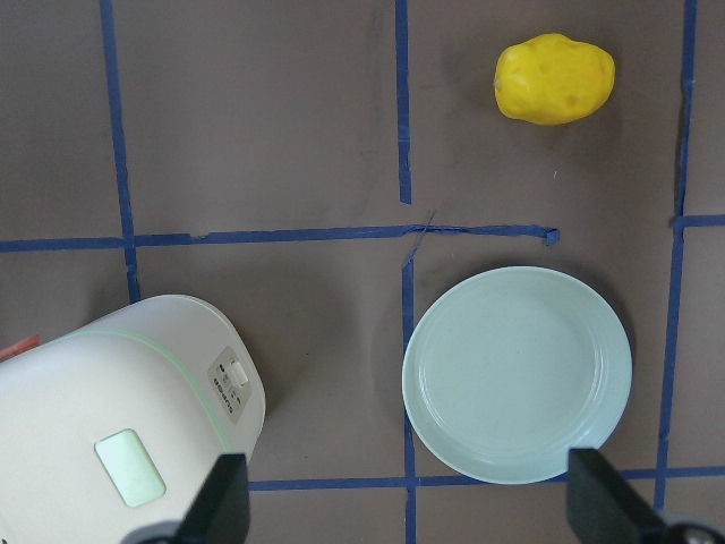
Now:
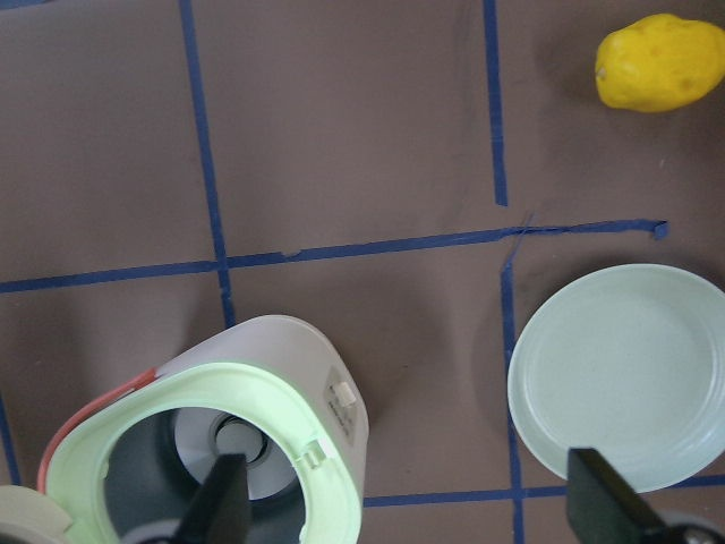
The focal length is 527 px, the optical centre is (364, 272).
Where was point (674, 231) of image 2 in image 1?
[564, 239]
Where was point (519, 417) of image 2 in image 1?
[412, 407]
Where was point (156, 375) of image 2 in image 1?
[40, 342]
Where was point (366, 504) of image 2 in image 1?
[261, 488]
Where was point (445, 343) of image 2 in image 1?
[347, 333]
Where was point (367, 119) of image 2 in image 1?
[281, 110]
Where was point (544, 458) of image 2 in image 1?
[434, 448]
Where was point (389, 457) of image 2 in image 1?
[287, 442]
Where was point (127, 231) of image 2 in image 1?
[33, 203]
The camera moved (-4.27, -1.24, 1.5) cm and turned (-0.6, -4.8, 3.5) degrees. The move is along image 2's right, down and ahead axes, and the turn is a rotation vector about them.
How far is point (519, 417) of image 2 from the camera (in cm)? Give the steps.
Same point in image 1: (412, 407)
Lens distortion: small
Without the rotation = (412, 407) rotated by (0.6, 4.8, -3.5) degrees = (465, 398)
Shift in x = 465 - 519 = -54 px
Pixels from centre = 465 - 364 = 101 px
Depth = (focal length * move right - pixels from centre * move ahead) / shift = (527 * (-4.27) - 101 * 1.5) / (-54) = (-2250.29 - 151.5) / (-54) = -2401.79 / (-54) = 44.5 cm
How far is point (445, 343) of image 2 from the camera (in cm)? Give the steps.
Same point in image 1: (347, 333)
Lens distortion: small
Without the rotation = (347, 333) rotated by (0.6, 4.8, -3.5) degrees = (395, 327)
Shift in x = 395 - 445 = -50 px
Pixels from centre = 395 - 364 = 31 px
Depth = (focal length * move right - pixels from centre * move ahead) / shift = (527 * (-4.27) - 31 * 1.5) / (-50) = (-2250.29 - 46.5) / (-50) = -2296.79 / (-50) = 45.9 cm
